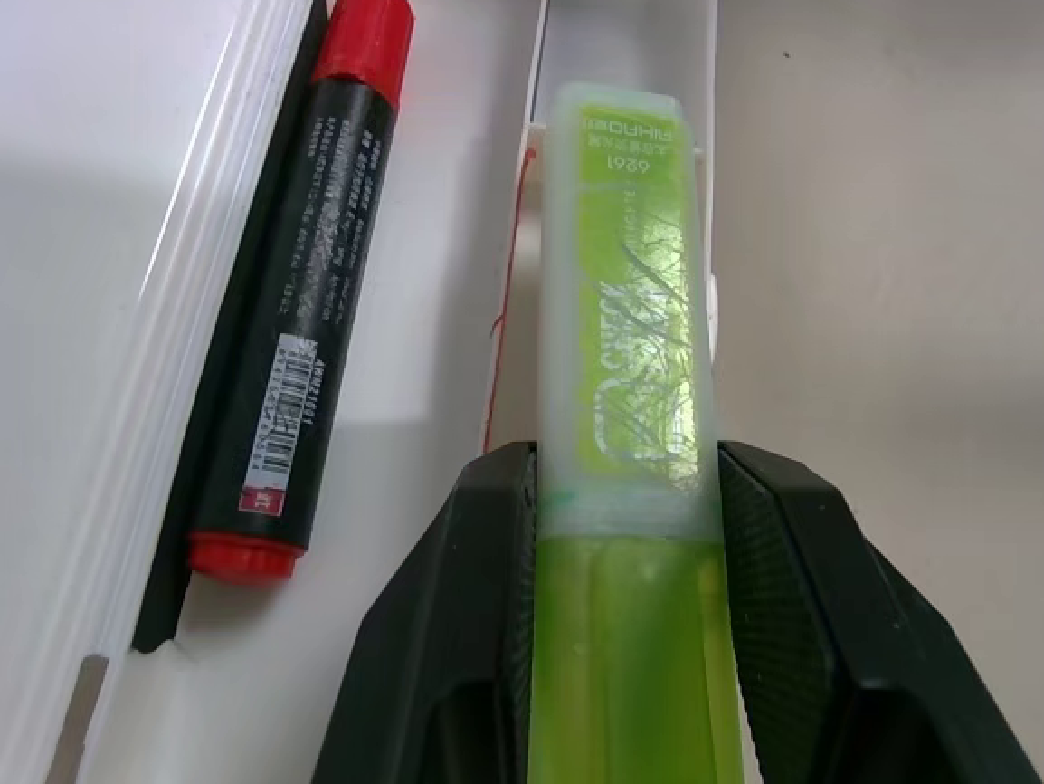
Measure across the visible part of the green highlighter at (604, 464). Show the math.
True size: about 2.3 cm
Endpoints: (541, 464), (717, 464)
Apparent size = 717 - 541 = 176 px
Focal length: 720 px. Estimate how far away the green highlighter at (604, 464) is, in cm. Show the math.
Depth = focal length * true size / apparent size = 720 * 2.3 / 176 = 9.4 cm
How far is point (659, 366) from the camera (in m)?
0.100
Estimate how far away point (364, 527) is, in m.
0.119
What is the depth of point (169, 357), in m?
0.112
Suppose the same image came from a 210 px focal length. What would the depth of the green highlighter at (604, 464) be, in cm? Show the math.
Depth = focal length * true size / apparent size = 210 * 2.3 / 176 = 2.7 cm
